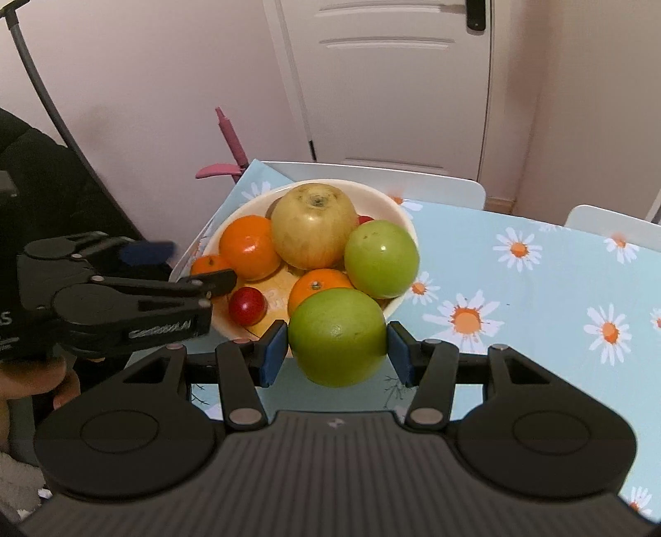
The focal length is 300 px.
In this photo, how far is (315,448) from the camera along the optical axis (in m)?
0.048

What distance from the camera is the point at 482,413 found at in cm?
5.4

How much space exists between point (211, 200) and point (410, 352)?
0.947m

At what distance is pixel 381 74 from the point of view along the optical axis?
3.292 feet

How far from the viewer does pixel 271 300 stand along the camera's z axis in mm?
271

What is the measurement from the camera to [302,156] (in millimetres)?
1428

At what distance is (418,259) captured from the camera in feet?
0.683

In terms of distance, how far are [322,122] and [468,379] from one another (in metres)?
1.326

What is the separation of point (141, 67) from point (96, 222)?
0.421 meters

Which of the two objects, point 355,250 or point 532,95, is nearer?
point 355,250

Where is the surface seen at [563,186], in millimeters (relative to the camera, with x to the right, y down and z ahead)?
(611, -180, 640)

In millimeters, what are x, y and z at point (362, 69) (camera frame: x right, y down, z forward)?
(105, -695, 1011)

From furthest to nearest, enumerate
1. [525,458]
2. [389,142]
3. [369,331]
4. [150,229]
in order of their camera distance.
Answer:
[389,142]
[150,229]
[369,331]
[525,458]

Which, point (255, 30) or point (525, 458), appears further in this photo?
point (255, 30)

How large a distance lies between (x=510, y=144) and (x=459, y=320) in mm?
1096

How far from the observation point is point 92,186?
426mm

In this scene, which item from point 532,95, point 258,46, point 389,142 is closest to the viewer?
point 532,95

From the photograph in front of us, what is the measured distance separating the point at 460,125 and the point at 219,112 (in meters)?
0.949

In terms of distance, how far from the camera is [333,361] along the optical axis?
123 mm

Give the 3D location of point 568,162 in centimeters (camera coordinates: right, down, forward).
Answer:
(60.7, -23.5, 60.2)

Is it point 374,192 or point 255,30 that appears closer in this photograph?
point 374,192

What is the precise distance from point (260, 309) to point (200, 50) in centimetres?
86.0

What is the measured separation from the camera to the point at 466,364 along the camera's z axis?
86mm
